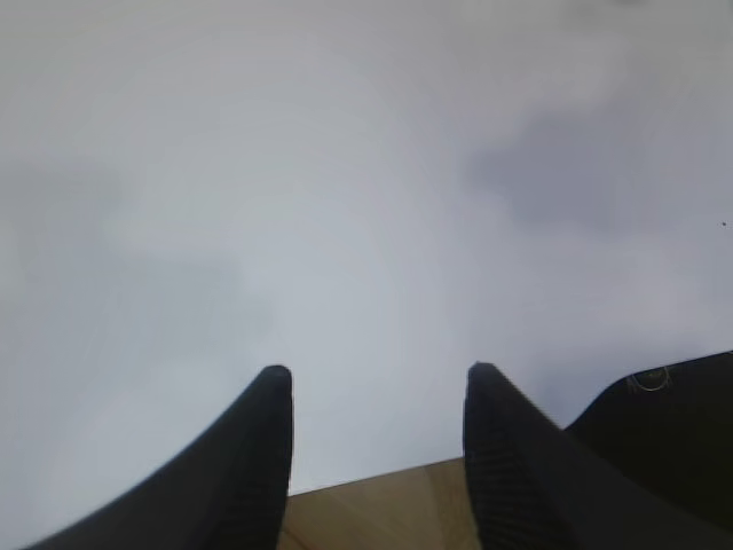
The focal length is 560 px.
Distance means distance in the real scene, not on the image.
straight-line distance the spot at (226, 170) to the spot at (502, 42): 19.2 cm.
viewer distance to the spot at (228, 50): 37.4 cm.
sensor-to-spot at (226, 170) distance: 36.7 cm.
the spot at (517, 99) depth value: 34.8 cm.
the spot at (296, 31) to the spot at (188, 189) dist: 12.5 cm.
